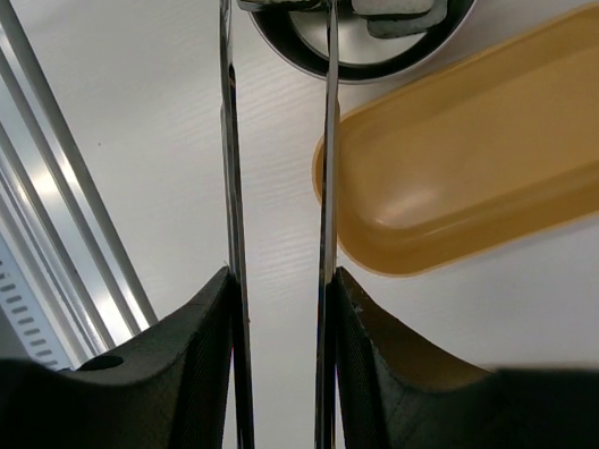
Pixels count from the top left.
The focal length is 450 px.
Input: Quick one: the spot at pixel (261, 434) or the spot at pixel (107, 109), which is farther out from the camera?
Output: the spot at pixel (261, 434)
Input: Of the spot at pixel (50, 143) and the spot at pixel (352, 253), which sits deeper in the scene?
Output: the spot at pixel (50, 143)
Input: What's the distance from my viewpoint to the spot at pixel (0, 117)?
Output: 32.2 cm
